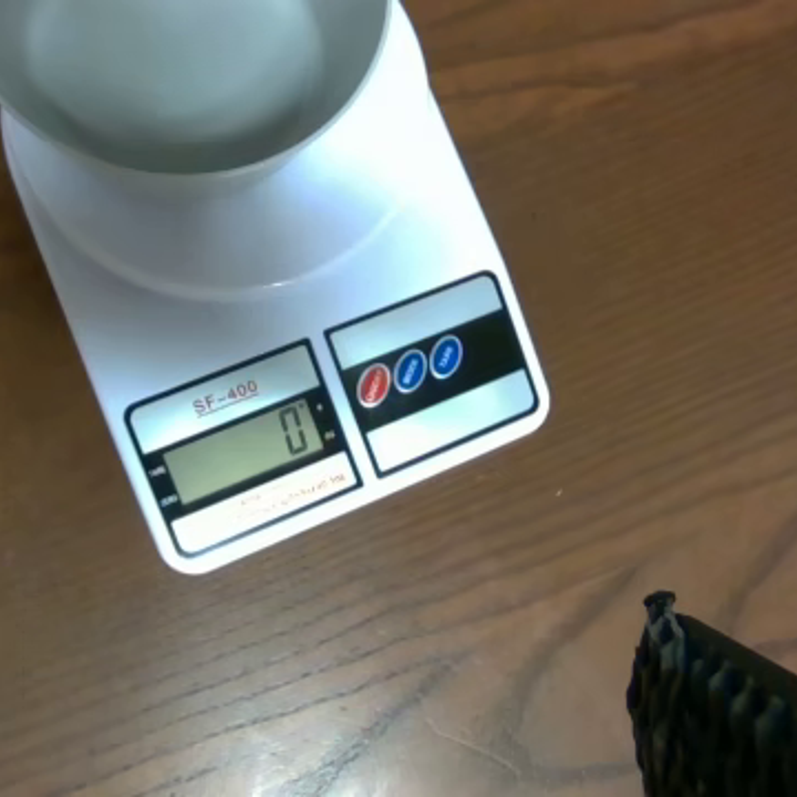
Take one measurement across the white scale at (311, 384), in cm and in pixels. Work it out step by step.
Physical size ≈ 15.0 cm
Edge pixels: (81, 351), (476, 199)
Apparent size = √((476 - 81)² + (351 - 199)²) = 423 px
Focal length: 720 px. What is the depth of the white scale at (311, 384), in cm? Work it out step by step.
Depth = focal length · physical size / apparent size = 720 · 15.0 / 423 = 25.5 cm
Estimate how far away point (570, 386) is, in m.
0.28
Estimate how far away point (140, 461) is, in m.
0.24
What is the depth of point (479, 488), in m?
0.28
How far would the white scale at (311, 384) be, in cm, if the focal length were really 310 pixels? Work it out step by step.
Depth = focal length · physical size / apparent size = 310 · 15.0 / 423 = 11.0 cm
